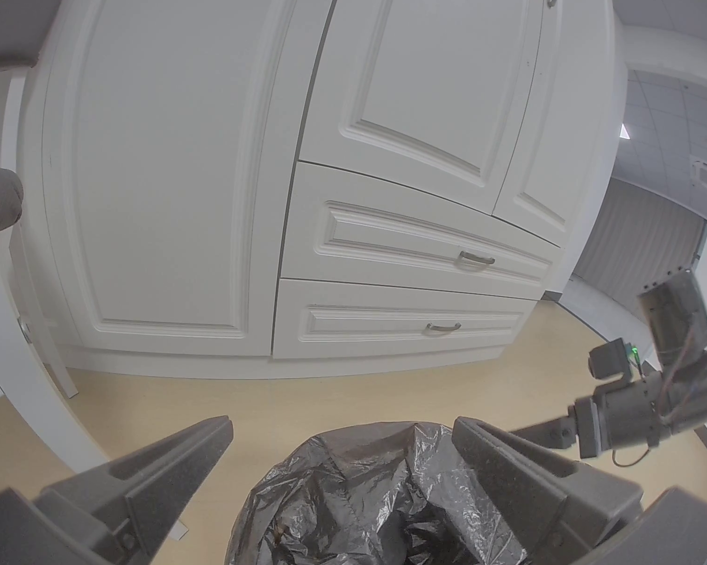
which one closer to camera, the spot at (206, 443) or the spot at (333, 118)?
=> the spot at (206, 443)
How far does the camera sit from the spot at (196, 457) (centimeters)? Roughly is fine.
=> around 6 cm
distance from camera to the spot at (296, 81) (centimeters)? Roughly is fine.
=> around 26 cm
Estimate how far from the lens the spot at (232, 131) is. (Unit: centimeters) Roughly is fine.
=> around 26 cm
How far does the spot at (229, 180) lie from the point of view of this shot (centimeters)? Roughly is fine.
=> around 29 cm
